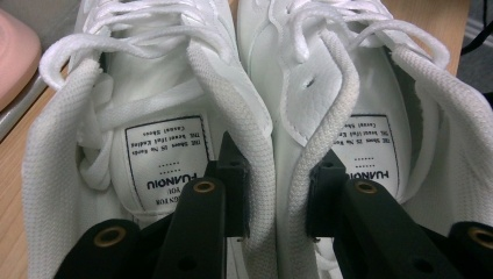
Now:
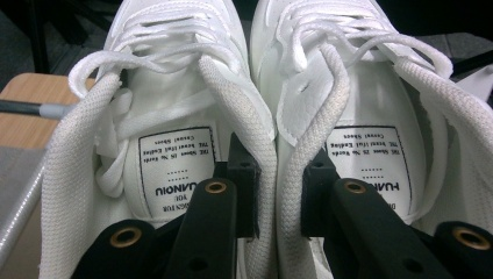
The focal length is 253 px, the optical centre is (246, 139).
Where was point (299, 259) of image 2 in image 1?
moved
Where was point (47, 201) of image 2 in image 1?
moved
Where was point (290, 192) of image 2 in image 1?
moved
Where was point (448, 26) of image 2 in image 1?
out of view
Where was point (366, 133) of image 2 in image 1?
moved
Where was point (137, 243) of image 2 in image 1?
on the gripper
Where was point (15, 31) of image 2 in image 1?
out of view
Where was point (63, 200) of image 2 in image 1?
moved
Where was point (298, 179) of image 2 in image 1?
moved
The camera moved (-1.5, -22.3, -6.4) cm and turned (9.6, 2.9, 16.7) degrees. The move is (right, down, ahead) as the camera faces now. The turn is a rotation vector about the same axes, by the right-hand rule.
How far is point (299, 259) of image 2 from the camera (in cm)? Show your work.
Same point in image 1: it moved, so can't triangulate
Depth ≈ 8.3 cm
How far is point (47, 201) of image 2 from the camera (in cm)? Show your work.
Same point in image 1: it moved, so can't triangulate
Depth ≈ 8.5 cm
